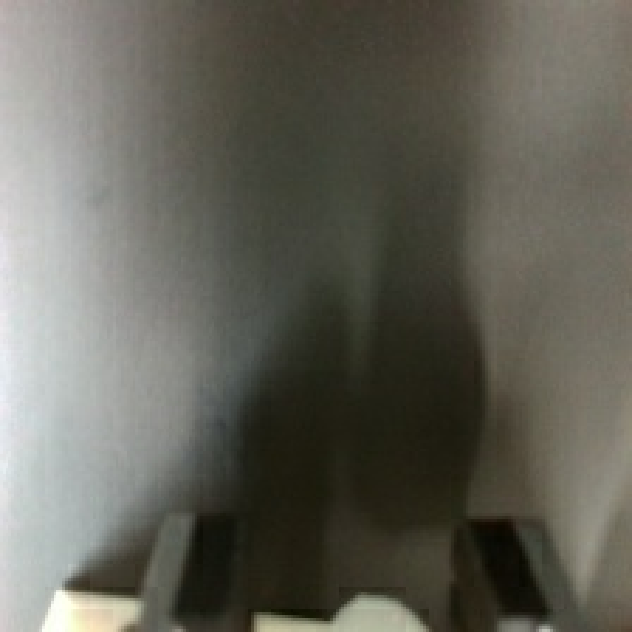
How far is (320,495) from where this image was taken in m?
0.086

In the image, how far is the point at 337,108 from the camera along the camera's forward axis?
0.068 m

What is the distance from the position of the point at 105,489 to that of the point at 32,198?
0.106 ft

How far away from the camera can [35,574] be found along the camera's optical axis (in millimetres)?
89

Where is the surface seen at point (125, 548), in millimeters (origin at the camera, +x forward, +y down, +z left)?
(88, 26, 38)

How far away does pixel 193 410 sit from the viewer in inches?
3.16

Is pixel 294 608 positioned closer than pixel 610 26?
No

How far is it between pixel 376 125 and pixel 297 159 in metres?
0.013

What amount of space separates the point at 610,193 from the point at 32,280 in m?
0.095

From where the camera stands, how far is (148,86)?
0.217 ft

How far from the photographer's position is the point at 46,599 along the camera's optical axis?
0.090m

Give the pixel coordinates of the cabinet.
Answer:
[368,616]

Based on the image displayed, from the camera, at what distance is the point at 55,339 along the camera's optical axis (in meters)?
0.076

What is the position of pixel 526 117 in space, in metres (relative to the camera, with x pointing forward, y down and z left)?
(0.069, -0.017, -0.032)

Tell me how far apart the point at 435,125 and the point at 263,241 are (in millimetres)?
29

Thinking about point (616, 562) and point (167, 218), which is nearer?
point (167, 218)

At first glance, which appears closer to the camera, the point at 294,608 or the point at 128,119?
the point at 128,119

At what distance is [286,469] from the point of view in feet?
0.276
